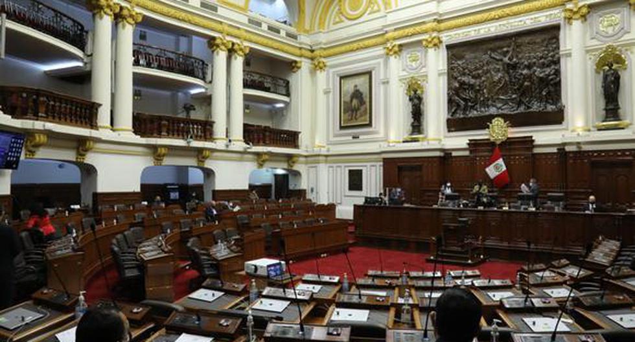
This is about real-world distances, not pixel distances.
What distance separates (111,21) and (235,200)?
6415 mm

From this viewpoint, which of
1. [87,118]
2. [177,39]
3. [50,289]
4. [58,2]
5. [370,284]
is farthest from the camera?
[177,39]

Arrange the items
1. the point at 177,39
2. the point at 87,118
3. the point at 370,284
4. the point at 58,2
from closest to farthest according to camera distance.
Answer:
the point at 370,284 → the point at 87,118 → the point at 58,2 → the point at 177,39

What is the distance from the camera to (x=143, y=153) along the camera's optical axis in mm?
12406

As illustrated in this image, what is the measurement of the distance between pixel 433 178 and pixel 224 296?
36.9 feet

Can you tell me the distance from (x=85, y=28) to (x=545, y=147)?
47.3 feet

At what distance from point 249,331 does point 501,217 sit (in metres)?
8.53

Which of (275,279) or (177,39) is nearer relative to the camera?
(275,279)

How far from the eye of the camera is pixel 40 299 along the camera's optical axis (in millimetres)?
3377

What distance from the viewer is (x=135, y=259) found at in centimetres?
596

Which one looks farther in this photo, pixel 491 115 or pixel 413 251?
pixel 491 115

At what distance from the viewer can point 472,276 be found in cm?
493

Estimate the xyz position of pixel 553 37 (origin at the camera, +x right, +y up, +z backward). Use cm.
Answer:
(687, 391, -1264)

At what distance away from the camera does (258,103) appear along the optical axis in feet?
59.3

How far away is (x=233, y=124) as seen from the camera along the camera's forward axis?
15.0 m

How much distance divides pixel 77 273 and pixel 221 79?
406 inches

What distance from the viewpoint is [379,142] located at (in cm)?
1616

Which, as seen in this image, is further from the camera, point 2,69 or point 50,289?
point 2,69

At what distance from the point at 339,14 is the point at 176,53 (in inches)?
273

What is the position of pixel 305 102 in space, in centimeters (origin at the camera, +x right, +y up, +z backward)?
(-49, 280, -1777)

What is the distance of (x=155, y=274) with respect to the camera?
5.36m

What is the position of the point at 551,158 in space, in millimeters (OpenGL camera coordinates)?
(6674, 361, -12375)

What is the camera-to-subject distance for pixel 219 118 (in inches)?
574
